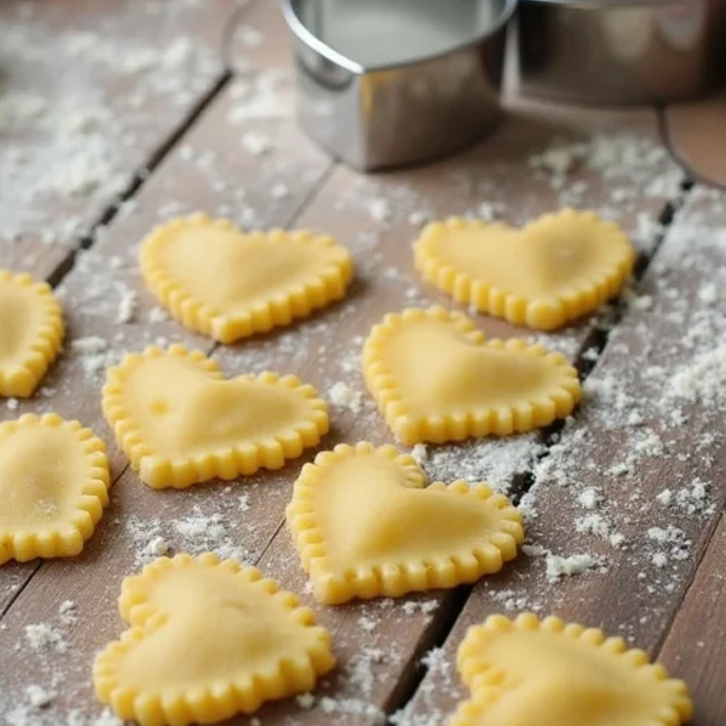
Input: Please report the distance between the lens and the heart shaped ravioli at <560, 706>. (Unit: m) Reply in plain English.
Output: It's about 0.618 metres away.
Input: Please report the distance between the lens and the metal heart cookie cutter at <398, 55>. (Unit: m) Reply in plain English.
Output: It's about 0.820 metres away.
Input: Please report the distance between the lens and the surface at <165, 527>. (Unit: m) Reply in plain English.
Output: It's about 0.680 metres away.
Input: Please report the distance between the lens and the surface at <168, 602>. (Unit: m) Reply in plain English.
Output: It's about 0.648 metres away.
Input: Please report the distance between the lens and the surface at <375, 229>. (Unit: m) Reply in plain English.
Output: It's about 0.777 metres away.
